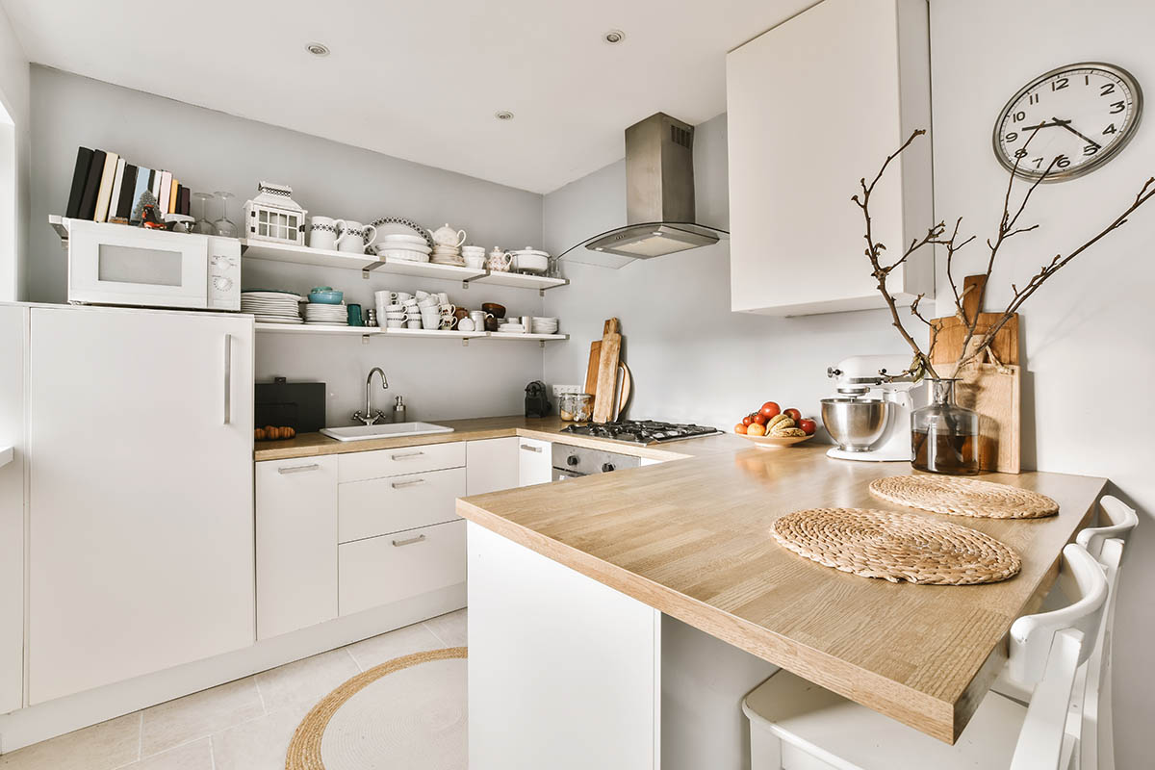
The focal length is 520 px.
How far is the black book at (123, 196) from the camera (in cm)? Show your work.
Edges: (134, 165), (118, 222)
Actual size ~ 24.0 cm
Size in pixels = sqrt((134 - 118)**2 + (222 - 165)**2) = 59 px
Depth = focal length * actual size / size in pixels = 520 * 24.0 / 59 = 211.5 cm
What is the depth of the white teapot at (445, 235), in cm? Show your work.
Edges: (429, 233), (466, 236)
Actual size ~ 21.7 cm
Size in pixels = sqrt((466 - 429)**2 + (236 - 233)**2) = 37 px
Depth = focal length * actual size / size in pixels = 520 * 21.7 / 37 = 305.0 cm
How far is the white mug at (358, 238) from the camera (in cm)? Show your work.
Edges: (337, 236), (375, 236)
Actual size ~ 19.8 cm
Size in pixels = 375 - 337 = 38 px
Depth = focal length * actual size / size in pixels = 520 * 19.8 / 38 = 270.9 cm
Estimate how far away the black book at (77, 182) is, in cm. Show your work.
Edges: (87, 148), (70, 218)
Actual size ~ 28.1 cm
Size in pixels = sqrt((87 - 70)**2 + (218 - 148)**2) = 72 px
Depth = focal length * actual size / size in pixels = 520 * 28.1 / 72 = 202.9 cm
